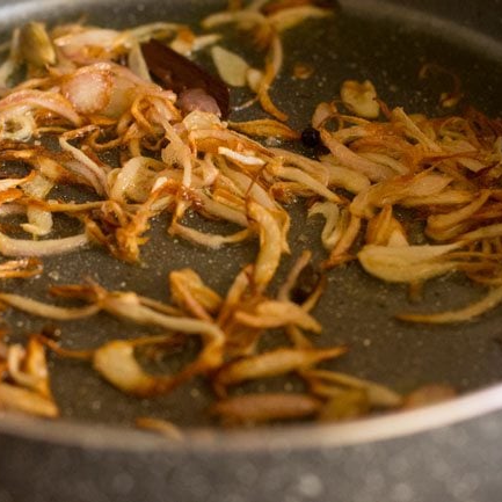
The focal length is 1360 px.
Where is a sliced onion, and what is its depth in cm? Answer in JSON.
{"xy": [273, 364], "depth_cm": 39.3}
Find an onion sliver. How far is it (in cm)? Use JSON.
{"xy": [468, 308], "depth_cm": 42.0}
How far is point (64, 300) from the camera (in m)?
0.423
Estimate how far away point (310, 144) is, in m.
0.477
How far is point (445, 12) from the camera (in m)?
0.556
